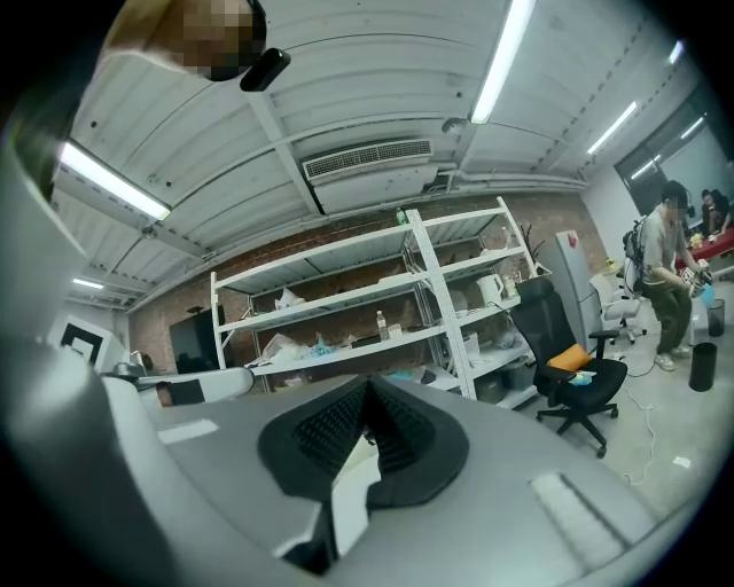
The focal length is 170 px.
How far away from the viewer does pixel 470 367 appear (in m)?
1.119

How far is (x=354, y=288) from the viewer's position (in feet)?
6.091

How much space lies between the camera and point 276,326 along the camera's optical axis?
1815 mm

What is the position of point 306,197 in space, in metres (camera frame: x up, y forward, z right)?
(1.023, 1.709, -0.675)

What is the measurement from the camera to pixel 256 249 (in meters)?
2.059

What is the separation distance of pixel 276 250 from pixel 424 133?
7.081 feet

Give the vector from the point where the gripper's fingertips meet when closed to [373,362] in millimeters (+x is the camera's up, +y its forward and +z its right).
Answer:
(-695, 1607, 59)

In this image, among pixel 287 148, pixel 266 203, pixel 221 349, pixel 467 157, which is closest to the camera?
pixel 287 148

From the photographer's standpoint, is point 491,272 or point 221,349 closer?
point 221,349

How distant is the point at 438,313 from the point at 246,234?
8.865ft

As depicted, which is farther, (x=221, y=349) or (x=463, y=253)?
(x=463, y=253)

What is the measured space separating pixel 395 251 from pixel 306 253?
3.039 feet

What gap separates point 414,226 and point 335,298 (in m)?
0.822

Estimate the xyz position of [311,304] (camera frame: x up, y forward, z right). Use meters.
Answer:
(-0.099, 1.218, -0.413)

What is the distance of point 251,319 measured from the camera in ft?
4.062

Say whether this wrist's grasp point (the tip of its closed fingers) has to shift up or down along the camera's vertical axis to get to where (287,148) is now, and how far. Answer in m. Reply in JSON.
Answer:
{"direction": "up", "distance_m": 1.197}

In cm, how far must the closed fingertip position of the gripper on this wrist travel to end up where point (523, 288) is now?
136.8

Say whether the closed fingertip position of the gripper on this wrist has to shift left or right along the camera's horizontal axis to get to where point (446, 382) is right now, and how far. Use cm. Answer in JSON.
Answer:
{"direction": "right", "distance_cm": 56.4}

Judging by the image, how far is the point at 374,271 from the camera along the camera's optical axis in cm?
187.1

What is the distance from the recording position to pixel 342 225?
202.9 centimetres

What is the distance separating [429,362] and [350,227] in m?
1.773

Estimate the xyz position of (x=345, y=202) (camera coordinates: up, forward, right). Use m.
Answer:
(0.975, 1.774, -0.247)

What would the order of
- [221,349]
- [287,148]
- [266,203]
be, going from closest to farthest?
[287,148], [221,349], [266,203]

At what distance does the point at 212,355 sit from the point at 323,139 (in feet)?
7.758

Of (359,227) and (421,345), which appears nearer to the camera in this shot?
(421,345)

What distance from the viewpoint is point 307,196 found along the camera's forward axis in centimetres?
169.5

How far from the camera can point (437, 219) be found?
4.244 feet
